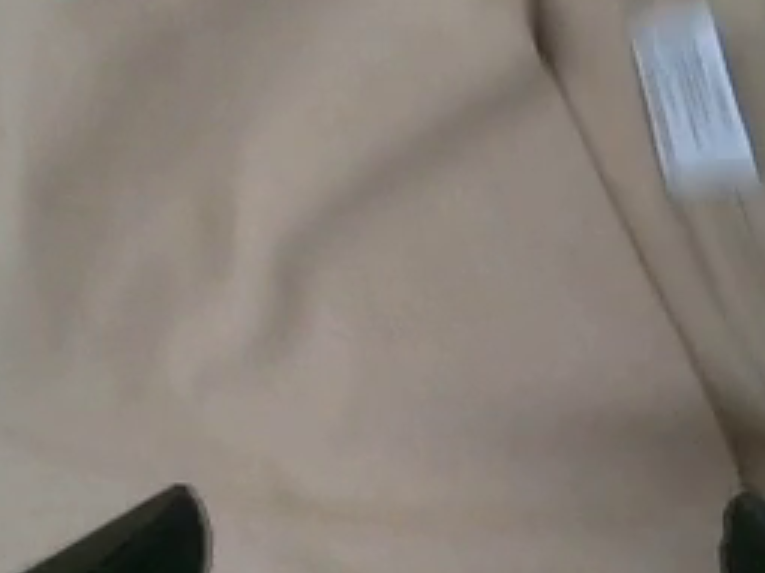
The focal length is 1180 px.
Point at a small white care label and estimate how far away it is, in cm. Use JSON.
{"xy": [706, 154], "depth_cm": 23.4}
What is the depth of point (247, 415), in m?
0.283
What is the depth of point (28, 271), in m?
0.284
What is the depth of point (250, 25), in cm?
24.8
